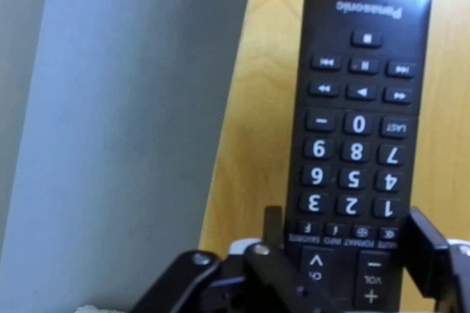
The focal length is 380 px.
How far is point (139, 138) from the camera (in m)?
0.418
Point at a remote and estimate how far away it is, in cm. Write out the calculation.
Pixel: (363, 45)
Edges: (291, 145), (414, 157)
Size in pixels = √((414 − 291)² + (157 − 145)²) = 124 px
True size ≈ 4.9 cm
Distance = focal length × true size ÷ size in pixels = 380 × 4.9 ÷ 124 = 15.0 cm
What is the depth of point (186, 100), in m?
0.418
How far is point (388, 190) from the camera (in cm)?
15.0
